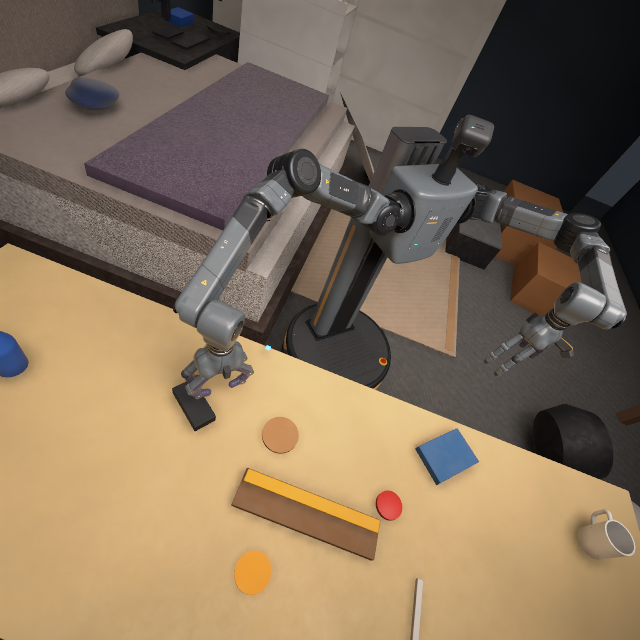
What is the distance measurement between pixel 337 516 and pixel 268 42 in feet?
11.167

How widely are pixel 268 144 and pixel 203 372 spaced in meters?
1.670

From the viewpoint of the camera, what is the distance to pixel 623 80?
3528 millimetres

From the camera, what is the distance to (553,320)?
3.200 feet

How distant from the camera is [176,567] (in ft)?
2.575

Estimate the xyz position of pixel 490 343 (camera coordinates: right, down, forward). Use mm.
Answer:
(1244, 171, 2715)

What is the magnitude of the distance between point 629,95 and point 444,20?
199.5 centimetres

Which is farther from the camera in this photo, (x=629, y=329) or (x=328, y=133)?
(x=629, y=329)

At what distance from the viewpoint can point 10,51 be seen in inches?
81.33

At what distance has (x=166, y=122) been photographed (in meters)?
1.963

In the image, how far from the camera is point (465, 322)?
9.140 ft

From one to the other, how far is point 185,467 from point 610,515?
1149mm

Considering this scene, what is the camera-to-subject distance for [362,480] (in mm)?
999

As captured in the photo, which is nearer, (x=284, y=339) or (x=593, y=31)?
(x=284, y=339)

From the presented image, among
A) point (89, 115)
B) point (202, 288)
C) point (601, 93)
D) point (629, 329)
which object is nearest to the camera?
point (202, 288)

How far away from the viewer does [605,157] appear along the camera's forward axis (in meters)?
4.006

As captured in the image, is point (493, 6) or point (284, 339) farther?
point (493, 6)

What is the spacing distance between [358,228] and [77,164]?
1.302 m

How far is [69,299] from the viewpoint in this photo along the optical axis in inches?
43.48

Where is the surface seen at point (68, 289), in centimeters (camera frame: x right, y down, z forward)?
(-75.9, -9.2, 112.4)

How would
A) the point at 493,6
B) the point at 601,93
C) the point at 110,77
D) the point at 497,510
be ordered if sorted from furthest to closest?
the point at 601,93, the point at 493,6, the point at 110,77, the point at 497,510

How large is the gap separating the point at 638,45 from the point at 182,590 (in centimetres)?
505.3

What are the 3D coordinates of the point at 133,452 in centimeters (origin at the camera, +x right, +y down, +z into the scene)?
(-45.0, 32.0, 89.8)
